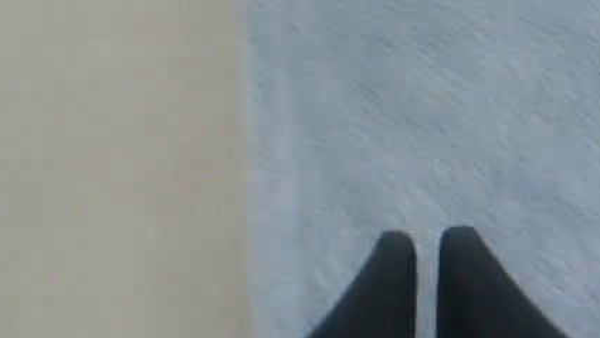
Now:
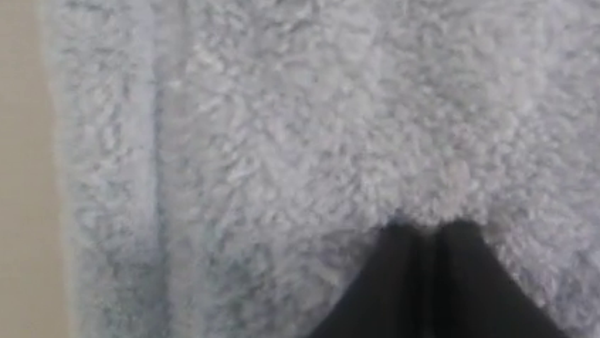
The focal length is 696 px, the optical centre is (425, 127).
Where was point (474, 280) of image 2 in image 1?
on the gripper
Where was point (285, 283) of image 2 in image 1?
out of view
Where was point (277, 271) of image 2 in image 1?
out of view
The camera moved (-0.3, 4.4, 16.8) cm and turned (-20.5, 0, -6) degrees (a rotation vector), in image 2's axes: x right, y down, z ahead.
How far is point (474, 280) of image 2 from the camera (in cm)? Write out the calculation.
Same point in image 1: it moves with the camera, so can't triangulate
Depth ≈ 9.5 cm
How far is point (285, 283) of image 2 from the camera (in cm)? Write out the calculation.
Same point in image 1: out of view, so can't triangulate
Depth ≈ 12.3 cm
